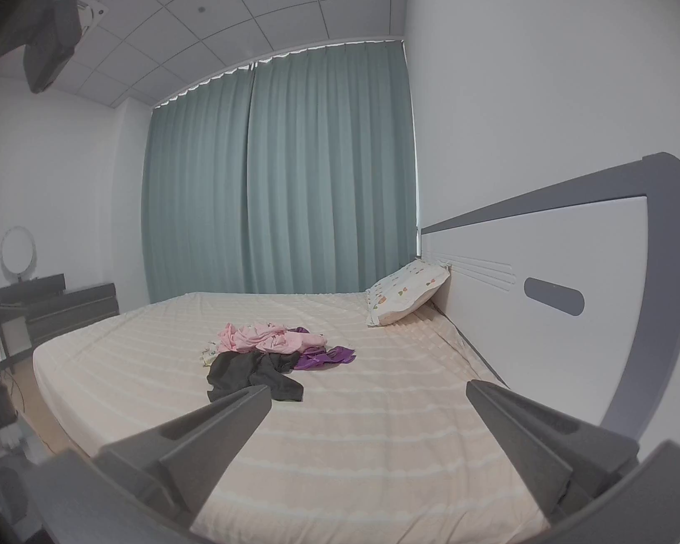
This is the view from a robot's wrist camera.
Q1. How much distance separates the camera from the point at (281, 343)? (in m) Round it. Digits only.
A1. 0.66

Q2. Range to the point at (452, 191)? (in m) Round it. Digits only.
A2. 0.84

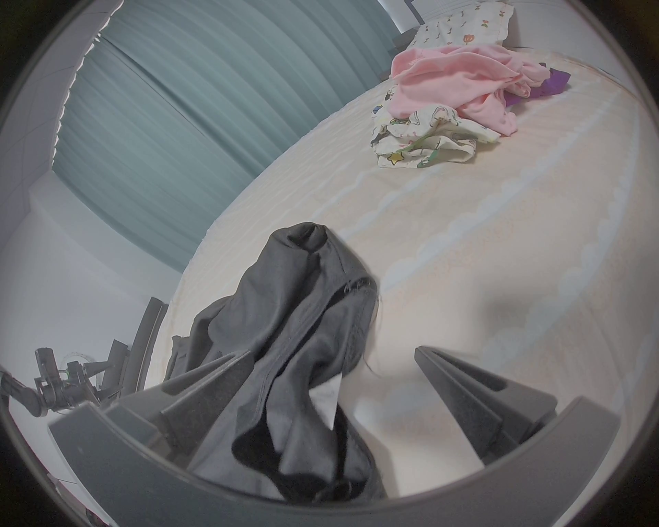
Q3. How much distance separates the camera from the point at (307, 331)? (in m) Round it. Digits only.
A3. 0.14

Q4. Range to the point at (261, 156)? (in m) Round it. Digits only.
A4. 1.24

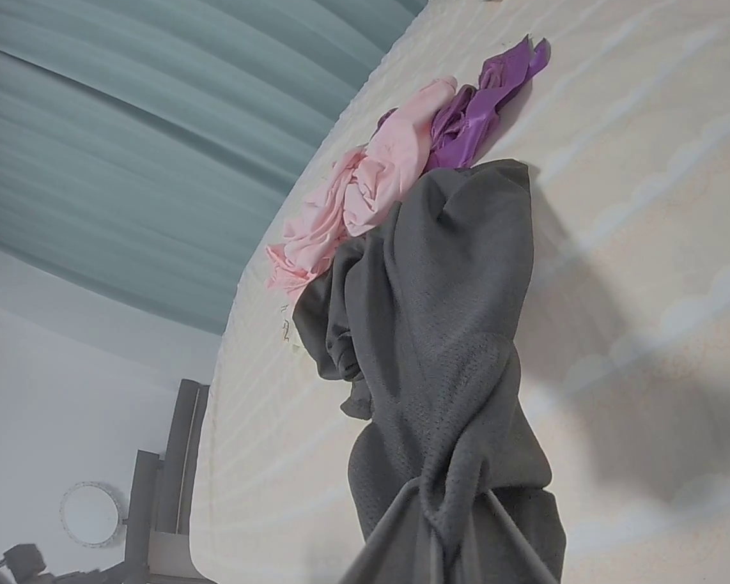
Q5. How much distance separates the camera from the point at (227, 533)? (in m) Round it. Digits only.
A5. 0.64

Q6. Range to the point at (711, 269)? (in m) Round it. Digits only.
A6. 0.10

